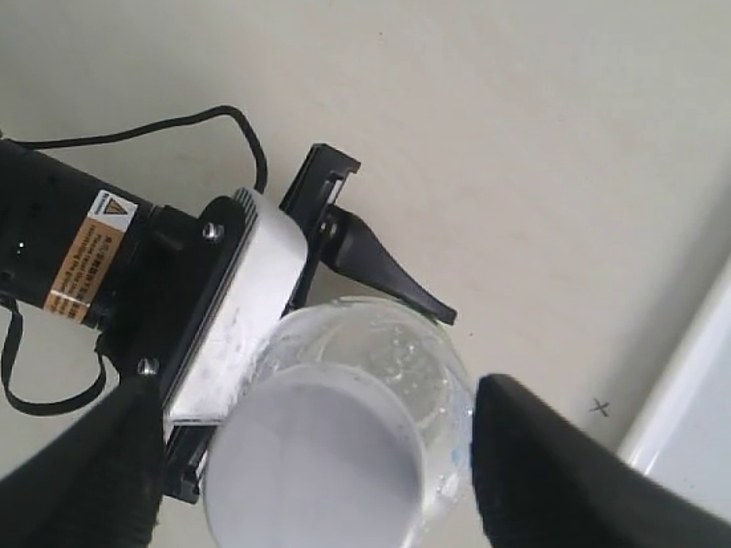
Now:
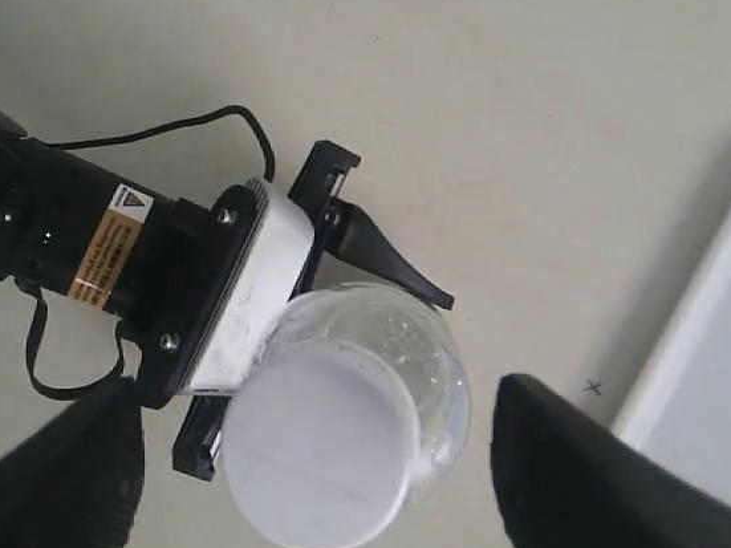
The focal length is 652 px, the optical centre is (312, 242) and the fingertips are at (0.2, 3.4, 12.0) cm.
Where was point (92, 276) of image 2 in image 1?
[69, 289]
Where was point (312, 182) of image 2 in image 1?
[308, 189]
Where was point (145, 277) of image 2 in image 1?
[126, 291]
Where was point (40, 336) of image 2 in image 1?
[15, 350]
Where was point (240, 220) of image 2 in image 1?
[227, 235]
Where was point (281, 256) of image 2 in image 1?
[272, 275]
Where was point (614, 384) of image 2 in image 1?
[623, 405]
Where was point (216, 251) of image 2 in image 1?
[201, 267]
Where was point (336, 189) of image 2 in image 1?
[333, 196]
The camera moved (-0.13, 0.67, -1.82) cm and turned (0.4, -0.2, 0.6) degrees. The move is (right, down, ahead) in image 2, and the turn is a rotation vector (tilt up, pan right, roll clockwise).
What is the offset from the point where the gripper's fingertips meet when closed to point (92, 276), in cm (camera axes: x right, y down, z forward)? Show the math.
In image 1: (69, 289)
Lens distortion: small
Without the rotation = (69, 289) rotated by (-0.4, 0.2, -0.6) degrees = (72, 296)
Shift in x = 72 - 92 = -20 px
Pixels from centre = 72 - 312 = -240 px
Depth = (focal length * move right - pixels from centre * move ahead) / shift = (652 * (-0.13) - (-240) * (-1.82)) / (-20) = (-84.76 - 436.8) / (-20) = -521.56 / (-20) = 26.1 cm
Right of the camera = (x - centre x) * depth / focal length = (92 - 312) * 26.1 / 652 = -8.8 cm
Down from the camera = (y - centre y) * depth / focal length = (276 - 242) * 26.1 / 652 = 1.4 cm
Offset = (right, down, depth) - fingertips = (-8.8, 1.4, 26.1) - (0.2, 3.4, 12.0) = (-9.0, -2.0, 14.1) cm
Between the fingers? no
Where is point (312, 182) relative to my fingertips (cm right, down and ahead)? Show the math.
In image 1: (308, 189)
Lens distortion: small
Without the rotation = (308, 189) rotated by (-0.4, 0.2, -0.6) degrees = (310, 194)
Shift in y = 194 - 182 = 12 px
Pixels from centre = 194 - 242 = -48 px
Depth = (focal length * move down - pixels from centre * move ahead) / shift = (652 * 0.67 - (-48) * (-1.82)) / 12 = (436.84 - 87.36) / 12 = 349.48 / 12 = 29.1 cm
Right of the camera = (x - centre x) * depth / focal length = (312 - 312) * 29.1 / 652 = 0.0 cm
Down from the camera = (y - centre y) * depth / focal length = (182 - 242) * 29.1 / 652 = -2.7 cm
Offset = (right, down, depth) - fingertips = (0.0, -2.7, 29.1) - (0.2, 3.4, 12.0) = (-0.2, -6.1, 17.1) cm
Between the fingers? no
